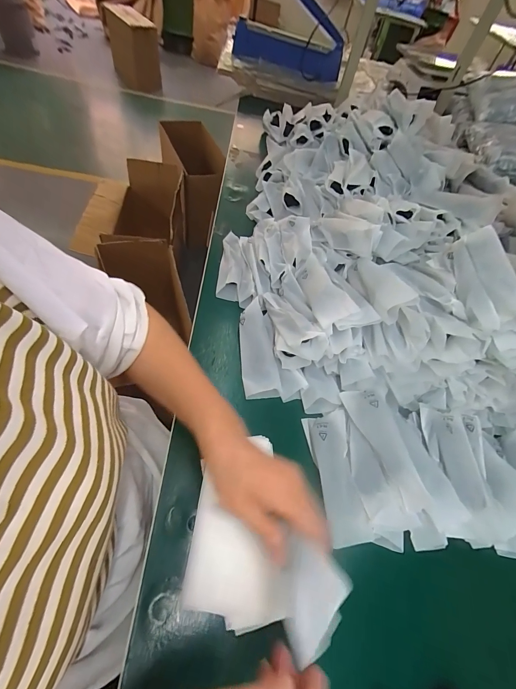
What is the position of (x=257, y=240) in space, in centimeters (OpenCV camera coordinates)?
(-0.2, -19.3, 56.3)

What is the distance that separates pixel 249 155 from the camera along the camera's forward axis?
85.1 centimetres

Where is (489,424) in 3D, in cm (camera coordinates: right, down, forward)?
(34.0, 11.7, 44.1)

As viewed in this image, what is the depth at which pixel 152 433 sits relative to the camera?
0.446 metres

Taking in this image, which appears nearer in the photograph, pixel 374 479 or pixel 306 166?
pixel 374 479

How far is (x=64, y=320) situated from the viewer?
9.41 inches

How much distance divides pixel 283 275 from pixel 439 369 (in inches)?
10.77

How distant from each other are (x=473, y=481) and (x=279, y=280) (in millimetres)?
386

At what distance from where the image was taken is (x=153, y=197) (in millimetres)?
1392

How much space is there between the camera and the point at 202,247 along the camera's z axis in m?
1.755

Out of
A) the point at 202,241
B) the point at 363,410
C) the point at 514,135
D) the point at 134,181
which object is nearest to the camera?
the point at 363,410

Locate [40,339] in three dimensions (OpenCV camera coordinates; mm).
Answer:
(-156, -3, 218)

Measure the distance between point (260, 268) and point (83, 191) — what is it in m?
1.802

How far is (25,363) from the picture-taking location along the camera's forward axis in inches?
8.11

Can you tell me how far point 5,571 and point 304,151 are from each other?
0.866m

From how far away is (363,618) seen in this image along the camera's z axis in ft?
1.089

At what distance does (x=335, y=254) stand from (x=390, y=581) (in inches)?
18.43

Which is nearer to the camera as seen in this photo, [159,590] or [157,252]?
[159,590]

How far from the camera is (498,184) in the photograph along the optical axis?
63.7 cm

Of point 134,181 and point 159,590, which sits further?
point 134,181

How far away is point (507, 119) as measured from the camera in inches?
34.50

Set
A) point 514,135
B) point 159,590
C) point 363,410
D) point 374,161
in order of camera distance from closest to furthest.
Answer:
1. point 159,590
2. point 363,410
3. point 374,161
4. point 514,135

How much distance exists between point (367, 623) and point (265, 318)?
0.408m
